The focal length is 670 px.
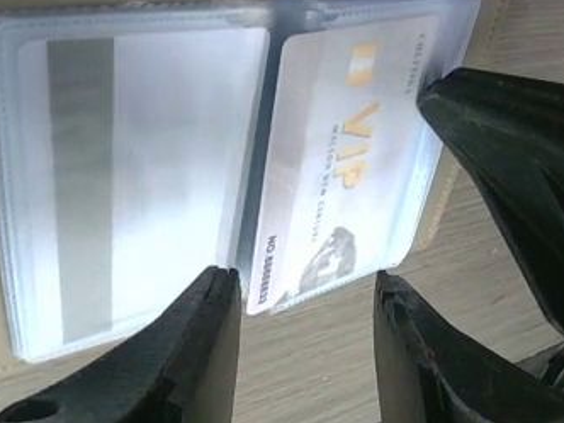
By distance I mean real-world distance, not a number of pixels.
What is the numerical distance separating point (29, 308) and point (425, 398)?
11.8cm

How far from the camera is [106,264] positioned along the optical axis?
16.9 cm

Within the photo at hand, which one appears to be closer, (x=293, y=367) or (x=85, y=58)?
(x=85, y=58)

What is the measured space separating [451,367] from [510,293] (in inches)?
10.08

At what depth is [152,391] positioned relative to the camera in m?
0.081

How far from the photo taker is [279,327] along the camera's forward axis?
9.52 inches

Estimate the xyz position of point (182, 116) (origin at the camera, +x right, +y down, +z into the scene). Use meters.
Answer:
(-0.023, -0.022, 0.154)

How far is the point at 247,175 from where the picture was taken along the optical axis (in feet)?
0.572

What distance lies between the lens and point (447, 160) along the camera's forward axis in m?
0.228

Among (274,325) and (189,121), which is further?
(274,325)

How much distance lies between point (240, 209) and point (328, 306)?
0.084m

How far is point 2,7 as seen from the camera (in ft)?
0.428

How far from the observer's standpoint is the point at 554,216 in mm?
173

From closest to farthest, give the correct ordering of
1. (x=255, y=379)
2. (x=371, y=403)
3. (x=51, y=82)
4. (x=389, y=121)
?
(x=51, y=82)
(x=389, y=121)
(x=255, y=379)
(x=371, y=403)

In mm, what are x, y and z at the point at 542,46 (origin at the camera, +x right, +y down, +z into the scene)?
(88, -56, 220)

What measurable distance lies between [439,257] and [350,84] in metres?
0.121

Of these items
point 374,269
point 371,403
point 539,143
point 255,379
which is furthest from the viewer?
point 371,403

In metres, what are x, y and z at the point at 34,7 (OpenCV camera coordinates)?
(-0.049, -0.040, 0.133)

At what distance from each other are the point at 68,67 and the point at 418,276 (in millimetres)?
175

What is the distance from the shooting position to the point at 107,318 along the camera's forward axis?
18.1 centimetres

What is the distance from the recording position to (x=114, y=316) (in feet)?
0.596

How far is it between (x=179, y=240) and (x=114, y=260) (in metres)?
0.017

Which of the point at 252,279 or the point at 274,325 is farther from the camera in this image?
the point at 274,325
